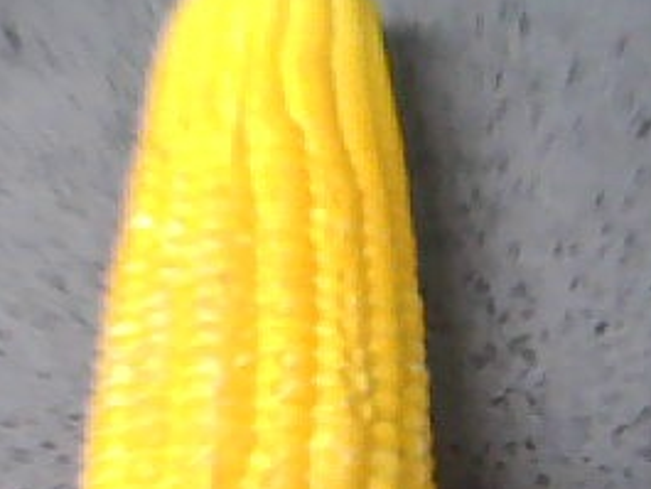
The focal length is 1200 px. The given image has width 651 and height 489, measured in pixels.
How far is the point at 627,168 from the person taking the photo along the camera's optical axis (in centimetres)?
22.4

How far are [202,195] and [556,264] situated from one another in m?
0.070

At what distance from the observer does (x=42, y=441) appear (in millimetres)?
208

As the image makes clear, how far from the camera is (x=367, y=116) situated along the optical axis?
192 mm

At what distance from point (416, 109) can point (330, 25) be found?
0.038m

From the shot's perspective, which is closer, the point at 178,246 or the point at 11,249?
the point at 178,246

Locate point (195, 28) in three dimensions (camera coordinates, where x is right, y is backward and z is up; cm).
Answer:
(-2.2, -20.3, 3.6)

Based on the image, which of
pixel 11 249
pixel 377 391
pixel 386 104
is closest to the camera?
pixel 377 391

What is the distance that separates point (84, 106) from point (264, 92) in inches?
2.60

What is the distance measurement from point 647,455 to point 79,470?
94 millimetres

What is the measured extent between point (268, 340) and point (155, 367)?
0.053ft

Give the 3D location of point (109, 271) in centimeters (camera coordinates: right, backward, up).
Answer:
(-4.1, -22.4, -0.5)

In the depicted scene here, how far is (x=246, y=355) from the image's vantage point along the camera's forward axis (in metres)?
0.163

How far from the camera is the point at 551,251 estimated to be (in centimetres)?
21.8

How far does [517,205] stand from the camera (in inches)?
8.76

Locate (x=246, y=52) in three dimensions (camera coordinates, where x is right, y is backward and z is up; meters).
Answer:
(-0.013, -0.195, 0.031)

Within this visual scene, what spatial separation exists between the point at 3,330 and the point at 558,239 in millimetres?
102

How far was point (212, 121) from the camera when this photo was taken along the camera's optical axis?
0.188 metres

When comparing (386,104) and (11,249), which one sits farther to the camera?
(11,249)

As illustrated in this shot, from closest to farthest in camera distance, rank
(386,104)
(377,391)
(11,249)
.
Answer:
(377,391)
(386,104)
(11,249)

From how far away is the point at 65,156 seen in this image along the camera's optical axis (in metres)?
0.237

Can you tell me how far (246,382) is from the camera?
16.1 centimetres
